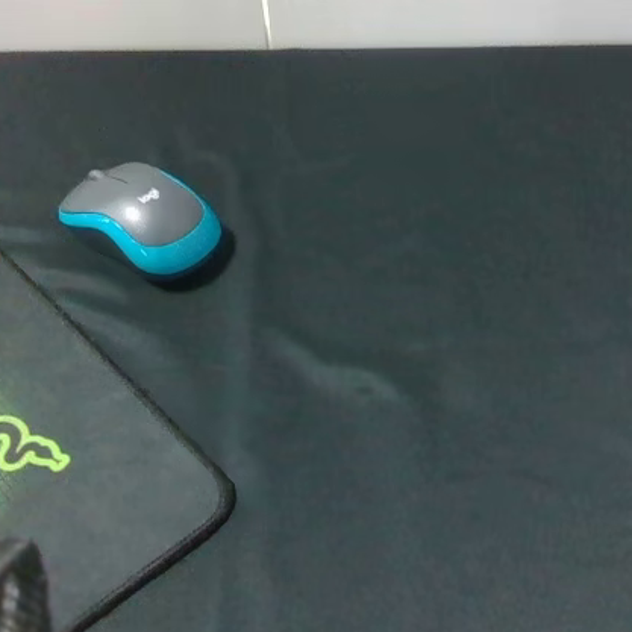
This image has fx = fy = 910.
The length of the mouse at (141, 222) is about 8.2 centimetres.
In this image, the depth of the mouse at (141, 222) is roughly 46.4 centimetres.
